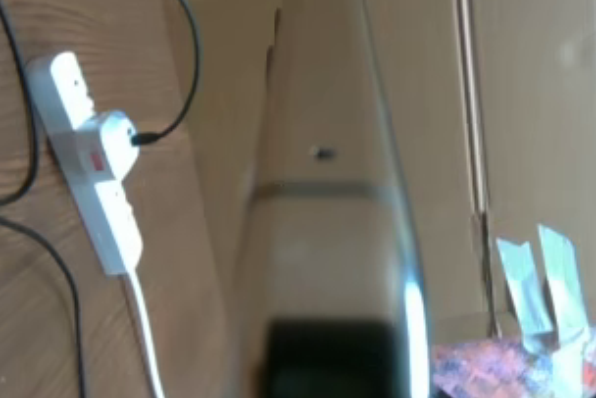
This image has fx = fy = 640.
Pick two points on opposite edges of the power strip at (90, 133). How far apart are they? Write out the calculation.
Real size ≈ 19.7 cm
Endpoints: (58, 54), (140, 252)
Size in pixels = √((140 − 58)² + (252 − 54)²) = 214 px
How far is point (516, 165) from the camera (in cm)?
100.6
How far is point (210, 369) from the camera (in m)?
0.924
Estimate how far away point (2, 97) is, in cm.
47.2
